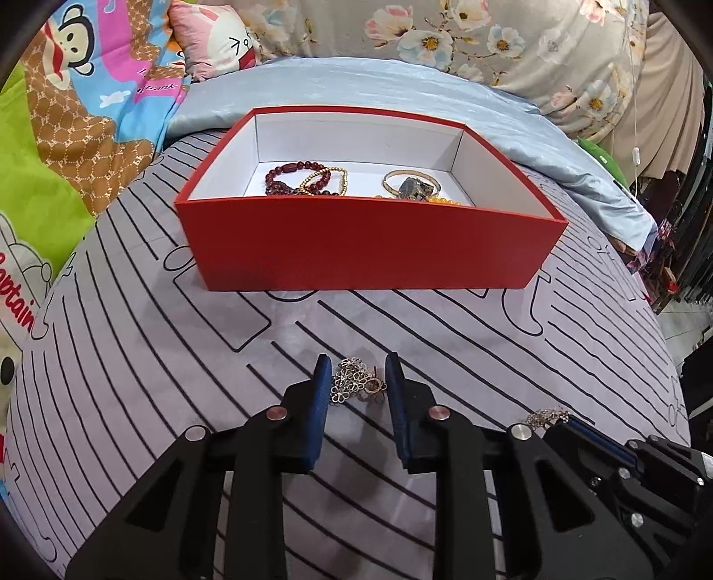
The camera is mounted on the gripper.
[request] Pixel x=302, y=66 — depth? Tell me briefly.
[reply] Looks like 26.7 in.
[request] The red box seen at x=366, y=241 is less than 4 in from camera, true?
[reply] Nope
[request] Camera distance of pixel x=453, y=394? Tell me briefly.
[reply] Its depth is about 5.2 in.
